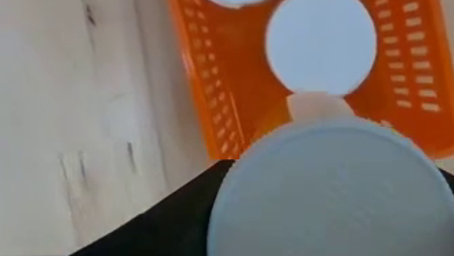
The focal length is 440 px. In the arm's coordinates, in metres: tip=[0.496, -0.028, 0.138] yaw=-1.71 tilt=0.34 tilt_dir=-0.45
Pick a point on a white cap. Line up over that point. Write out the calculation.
White cap: at (333, 233)
Where the gripper would land: (326, 181)
Error right in the picture ≈ -0.005 m
Error up in the picture ≈ -0.003 m
Picture right, in the arm's axes = (cos(yaw), sin(yaw)) = (cos(-1.71), sin(-1.71)) = (-0.139, -0.990)
Picture up, in the arm's axes = (-sin(yaw), cos(yaw)) = (0.990, -0.139)
Move = error right · picture right + error up · picture up = -0.005 · (-0.139, -0.990) + (-0.003) · (0.990, -0.139) = (-0.002, 0.005) m
New position = tip + move = (0.496, -0.028) + (-0.002, 0.005) = (0.494, -0.023) m
Length of the move = √((-0.002)² + 0.005²) = 0.005 m
Already lined up (within 0.02 m)? 0.005 < 0.02, so yes
